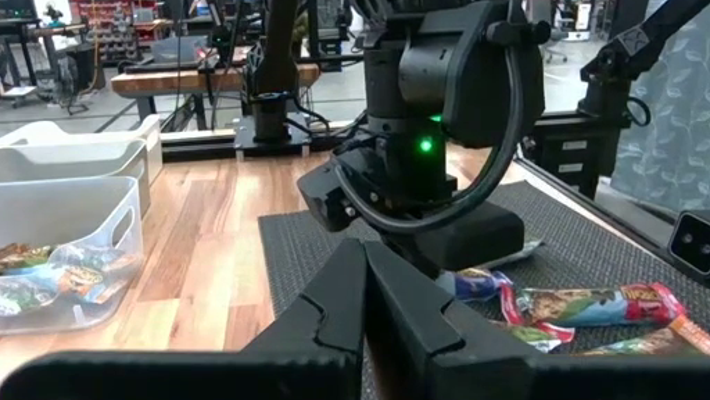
Along the camera's viewing axis, the spot at (x=171, y=195) is 61 centimetres out.
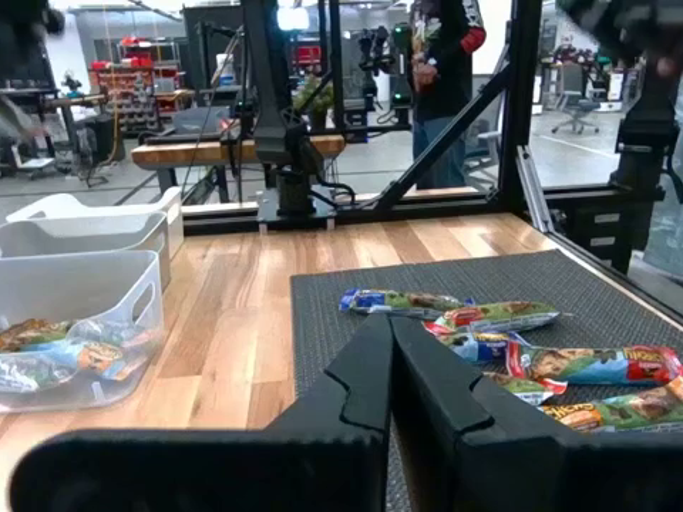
Along the camera's viewing axis, the spot at (x=423, y=396) is 7 centimetres out.
